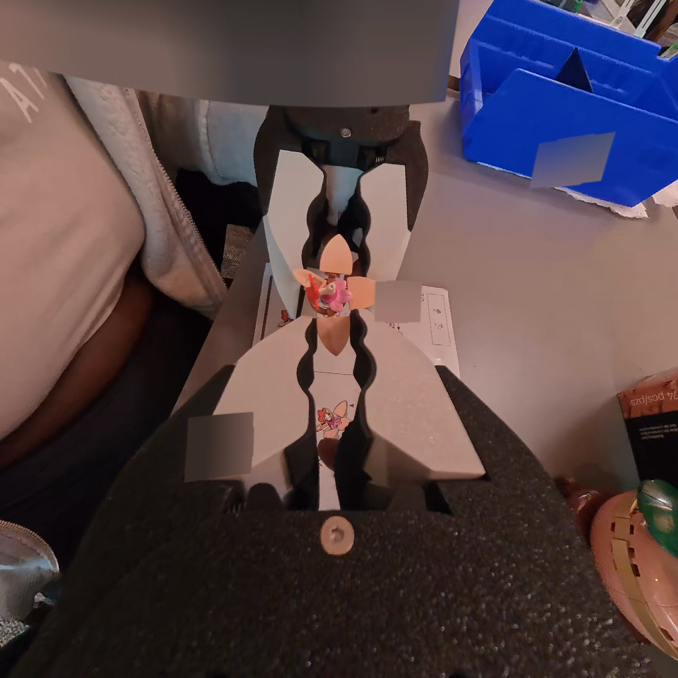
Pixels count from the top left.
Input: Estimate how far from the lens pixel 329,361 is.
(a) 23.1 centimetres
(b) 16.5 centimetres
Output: a
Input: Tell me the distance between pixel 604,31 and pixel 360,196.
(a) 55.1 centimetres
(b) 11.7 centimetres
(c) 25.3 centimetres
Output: a
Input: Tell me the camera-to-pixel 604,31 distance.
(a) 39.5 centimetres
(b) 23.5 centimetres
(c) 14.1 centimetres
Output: a
